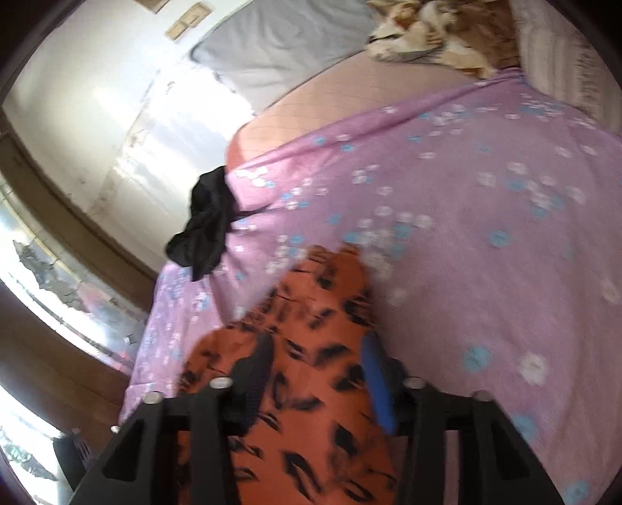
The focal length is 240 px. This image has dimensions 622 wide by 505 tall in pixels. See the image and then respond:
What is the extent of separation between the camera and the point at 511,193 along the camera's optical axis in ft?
0.644

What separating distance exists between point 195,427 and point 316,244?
32.8 centimetres

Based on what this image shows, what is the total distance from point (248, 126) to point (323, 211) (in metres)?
0.405

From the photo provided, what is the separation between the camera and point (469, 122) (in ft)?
0.995

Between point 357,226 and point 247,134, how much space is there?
45.5 centimetres

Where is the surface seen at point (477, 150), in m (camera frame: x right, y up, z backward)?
(0.244, 0.186, -0.264)

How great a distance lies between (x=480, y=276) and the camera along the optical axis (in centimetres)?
18.2

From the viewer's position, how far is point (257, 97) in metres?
0.534

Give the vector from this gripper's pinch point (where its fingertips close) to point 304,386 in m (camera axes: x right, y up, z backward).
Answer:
(-0.009, -0.048, -0.036)

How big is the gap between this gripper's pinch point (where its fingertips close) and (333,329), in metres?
0.057

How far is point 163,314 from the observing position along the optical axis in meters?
0.626

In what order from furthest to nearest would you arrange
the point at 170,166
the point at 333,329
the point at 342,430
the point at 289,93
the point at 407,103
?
the point at 170,166 > the point at 289,93 > the point at 407,103 > the point at 333,329 > the point at 342,430

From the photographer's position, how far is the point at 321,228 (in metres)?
0.383

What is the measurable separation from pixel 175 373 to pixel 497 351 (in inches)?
19.64

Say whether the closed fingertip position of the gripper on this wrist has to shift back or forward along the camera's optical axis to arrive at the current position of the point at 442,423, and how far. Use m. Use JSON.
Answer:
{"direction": "back", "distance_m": 0.076}

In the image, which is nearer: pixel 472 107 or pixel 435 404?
pixel 435 404

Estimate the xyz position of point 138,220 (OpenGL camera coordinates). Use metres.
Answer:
(-0.931, 0.276, -0.985)

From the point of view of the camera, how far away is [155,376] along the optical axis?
0.434m

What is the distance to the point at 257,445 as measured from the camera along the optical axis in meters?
0.154

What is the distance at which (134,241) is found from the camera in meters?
1.048

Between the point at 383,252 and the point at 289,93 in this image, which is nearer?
the point at 383,252

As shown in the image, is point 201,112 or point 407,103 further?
point 201,112

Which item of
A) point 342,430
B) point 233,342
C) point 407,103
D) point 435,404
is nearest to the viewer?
point 435,404

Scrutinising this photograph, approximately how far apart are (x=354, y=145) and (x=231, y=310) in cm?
41.4

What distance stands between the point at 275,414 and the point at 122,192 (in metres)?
1.253

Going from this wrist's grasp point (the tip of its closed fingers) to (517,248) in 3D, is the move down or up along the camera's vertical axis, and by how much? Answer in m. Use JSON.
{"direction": "up", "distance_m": 0.059}

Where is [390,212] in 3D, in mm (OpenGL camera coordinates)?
(102, 82, -307)
